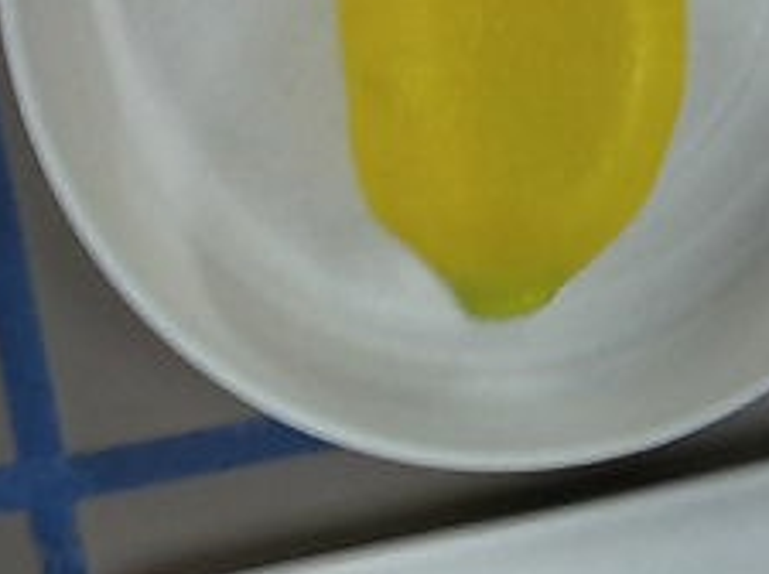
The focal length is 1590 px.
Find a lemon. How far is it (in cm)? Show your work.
Position in the image: (514, 8)
Endpoints: (343, 59), (686, 26)
Apparent span = sqrt((686 - 343)^2 + (59 - 26)^2) = 345 px
Real span ≈ 5.6 cm
Distance = focal length * real span / apparent span = 1590 * 5.6 / 345 = 25.8 cm
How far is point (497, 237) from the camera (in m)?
0.27
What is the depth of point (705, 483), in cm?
33.7
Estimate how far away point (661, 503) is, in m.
0.34
